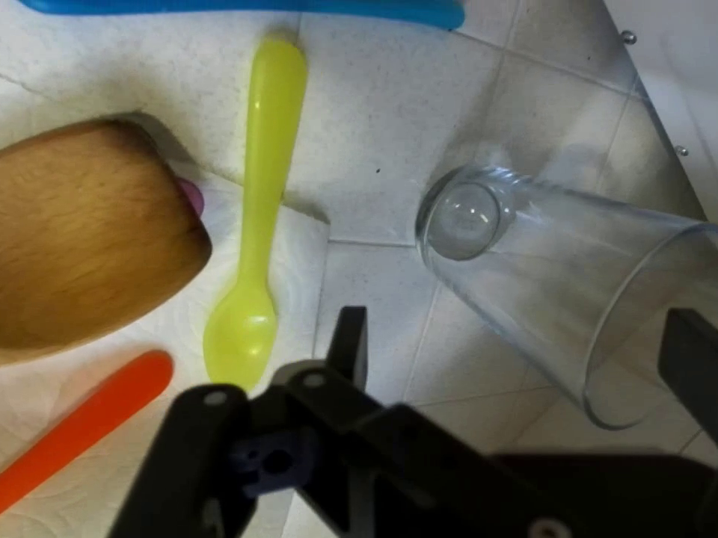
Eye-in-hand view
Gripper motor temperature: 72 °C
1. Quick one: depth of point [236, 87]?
8.7 in
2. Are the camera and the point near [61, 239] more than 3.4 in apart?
yes
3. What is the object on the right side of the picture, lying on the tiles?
It is a clear, empty drinking glass lying on its side.
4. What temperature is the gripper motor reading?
The gripper motor temperature reads 72 °C.
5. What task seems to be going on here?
The robot seems to be handling or sorting kitchen items, though the exact task isn't clear from this photo.
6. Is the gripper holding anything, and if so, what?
The gripper doesn't appear to be holding anything.
